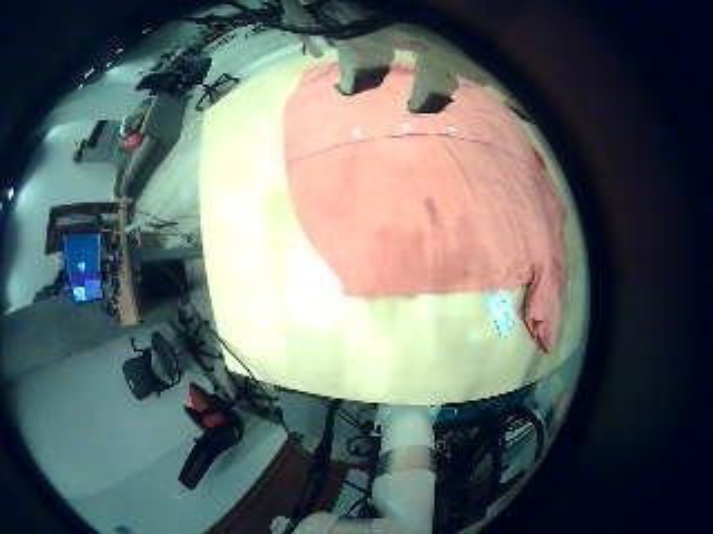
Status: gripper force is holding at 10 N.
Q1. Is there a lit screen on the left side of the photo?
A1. Yes, there is.

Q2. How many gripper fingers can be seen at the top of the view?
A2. There are two gripper fingers.

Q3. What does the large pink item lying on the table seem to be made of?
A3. Fabric

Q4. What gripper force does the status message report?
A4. The reported gripper force is 10 N.

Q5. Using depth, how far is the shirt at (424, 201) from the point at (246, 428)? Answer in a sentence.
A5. A straight line from the shirt at (424, 201) to the point at (246, 428) would be 1.934 m long.

